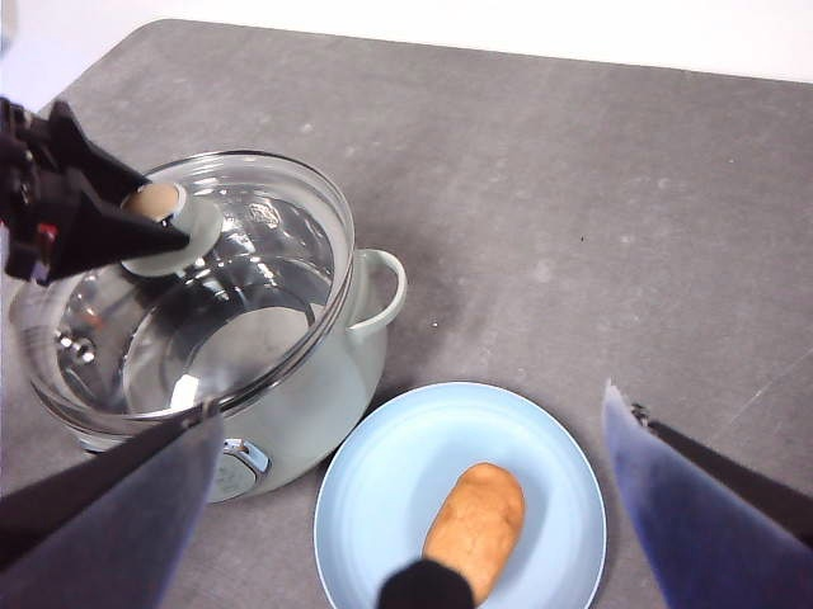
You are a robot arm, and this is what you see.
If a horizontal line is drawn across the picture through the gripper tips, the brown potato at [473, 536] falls below it.
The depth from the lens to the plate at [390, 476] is 43.5 centimeters.
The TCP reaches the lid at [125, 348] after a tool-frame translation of 23.7 centimeters left, 13.3 centimeters down and 31.0 centimeters forward.
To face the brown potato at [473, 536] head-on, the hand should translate 3.5 centimeters right and 19.0 centimeters down.
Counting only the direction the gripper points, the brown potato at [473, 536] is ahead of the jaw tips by 16.2 centimeters.
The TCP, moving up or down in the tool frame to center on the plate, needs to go 20.8 centimeters down.
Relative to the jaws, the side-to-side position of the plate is 1.9 centimeters left.
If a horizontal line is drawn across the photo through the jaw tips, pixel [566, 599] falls below it.
